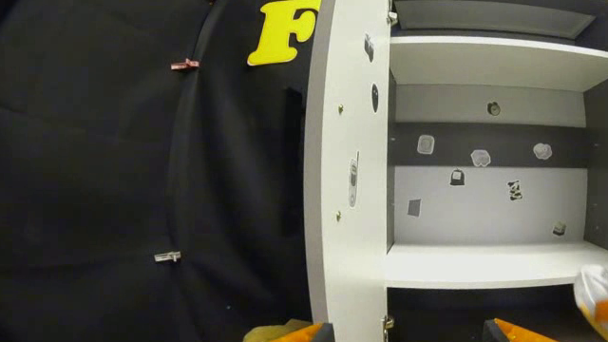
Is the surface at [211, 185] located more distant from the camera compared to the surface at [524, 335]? Yes.
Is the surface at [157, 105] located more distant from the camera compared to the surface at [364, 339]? Yes.
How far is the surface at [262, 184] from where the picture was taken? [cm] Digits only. 98
